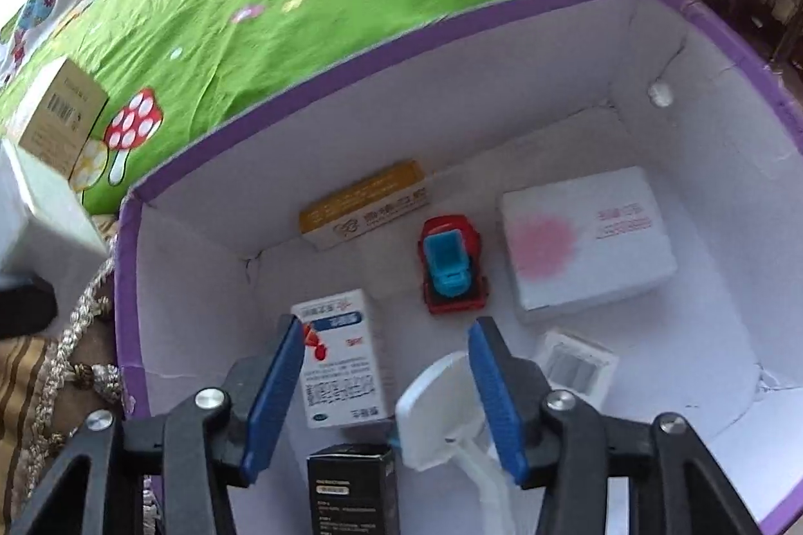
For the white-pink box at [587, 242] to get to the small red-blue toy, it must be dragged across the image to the left.
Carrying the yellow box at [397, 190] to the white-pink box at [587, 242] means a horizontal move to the right in the frame.
